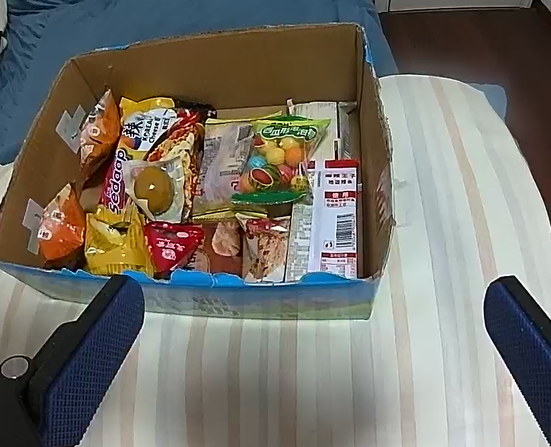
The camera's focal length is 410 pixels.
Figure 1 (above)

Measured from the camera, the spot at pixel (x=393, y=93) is 17.7 inches away.
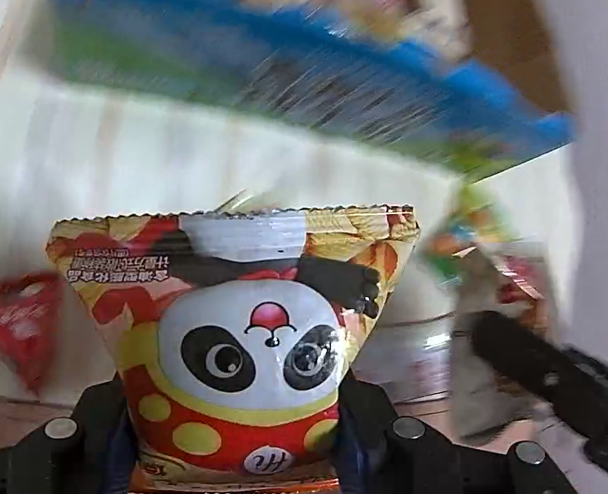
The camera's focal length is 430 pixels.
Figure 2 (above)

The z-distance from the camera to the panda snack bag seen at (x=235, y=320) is 3.3 inches.
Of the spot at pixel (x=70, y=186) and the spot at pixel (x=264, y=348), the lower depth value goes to the spot at pixel (x=264, y=348).
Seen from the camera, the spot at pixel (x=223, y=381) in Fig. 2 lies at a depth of 3.3 inches.
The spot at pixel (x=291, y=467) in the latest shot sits 3.6 inches from the camera.
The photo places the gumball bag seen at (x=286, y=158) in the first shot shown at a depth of 14.0 inches.
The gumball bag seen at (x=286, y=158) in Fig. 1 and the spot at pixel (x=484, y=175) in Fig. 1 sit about 8.1 inches from each other.
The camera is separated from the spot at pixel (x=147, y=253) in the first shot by 14.6 inches.
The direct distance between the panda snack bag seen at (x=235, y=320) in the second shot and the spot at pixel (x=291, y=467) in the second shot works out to 1.6 inches.
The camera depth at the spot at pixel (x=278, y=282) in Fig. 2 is 3.5 inches.
